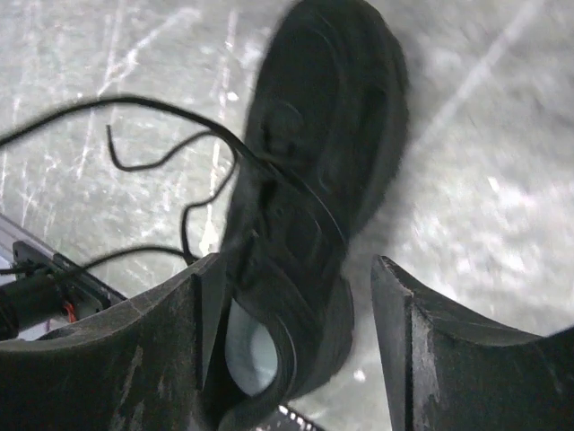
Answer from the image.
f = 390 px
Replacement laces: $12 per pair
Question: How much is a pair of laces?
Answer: $12 per pair

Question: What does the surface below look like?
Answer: It is a grey, scuffed surface with shiny spots of reflected light.

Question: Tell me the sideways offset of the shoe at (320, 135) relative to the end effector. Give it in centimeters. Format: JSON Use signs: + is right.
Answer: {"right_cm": 0.9}

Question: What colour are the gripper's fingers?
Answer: The gripper's fingers are black.

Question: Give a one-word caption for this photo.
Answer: Shoe

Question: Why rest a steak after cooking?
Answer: Resting helps the meat hold on to its juices when it is cut.

